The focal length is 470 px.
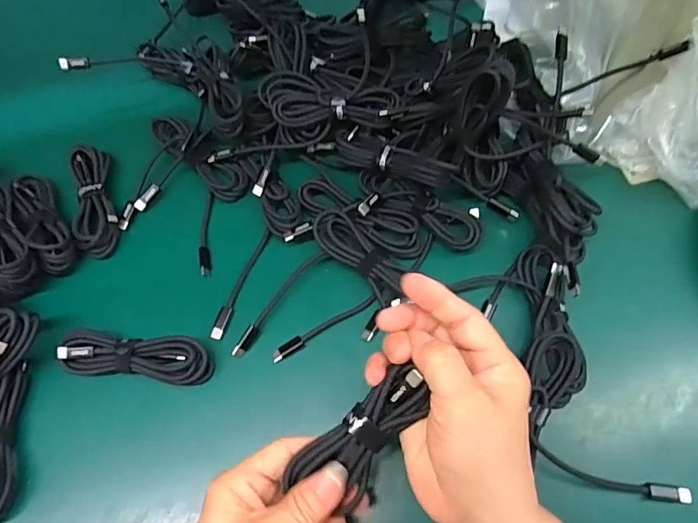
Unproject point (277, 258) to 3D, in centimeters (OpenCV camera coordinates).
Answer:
(-6.0, -0.3, 39.5)

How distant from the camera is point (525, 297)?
14.23 inches

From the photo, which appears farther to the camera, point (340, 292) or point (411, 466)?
point (340, 292)

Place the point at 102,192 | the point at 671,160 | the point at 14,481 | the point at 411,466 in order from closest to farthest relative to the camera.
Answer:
the point at 411,466
the point at 14,481
the point at 671,160
the point at 102,192

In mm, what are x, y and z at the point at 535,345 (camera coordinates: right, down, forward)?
(127, 57, 321)

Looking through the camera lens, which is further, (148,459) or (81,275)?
(148,459)

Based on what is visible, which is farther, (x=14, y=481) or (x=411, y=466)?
(x=14, y=481)

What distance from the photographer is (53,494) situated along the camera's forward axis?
1.952ft

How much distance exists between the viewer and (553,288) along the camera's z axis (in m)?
0.347

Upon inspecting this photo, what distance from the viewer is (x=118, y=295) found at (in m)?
0.401

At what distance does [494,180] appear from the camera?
38.4cm

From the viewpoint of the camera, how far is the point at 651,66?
0.352 m

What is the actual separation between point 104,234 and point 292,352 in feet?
0.632

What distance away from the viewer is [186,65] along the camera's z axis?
0.466 m

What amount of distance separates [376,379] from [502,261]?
0.173 m

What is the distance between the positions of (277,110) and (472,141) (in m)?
0.159

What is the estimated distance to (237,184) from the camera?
418mm

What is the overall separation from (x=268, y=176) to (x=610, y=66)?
289 mm

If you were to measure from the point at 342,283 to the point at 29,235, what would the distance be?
25.9 cm

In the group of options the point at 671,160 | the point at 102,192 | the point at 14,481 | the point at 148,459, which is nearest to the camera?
the point at 14,481

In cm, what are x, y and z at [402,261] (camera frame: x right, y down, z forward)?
(4.3, 0.0, 38.0)

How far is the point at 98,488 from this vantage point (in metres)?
0.613

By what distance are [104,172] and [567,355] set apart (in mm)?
413
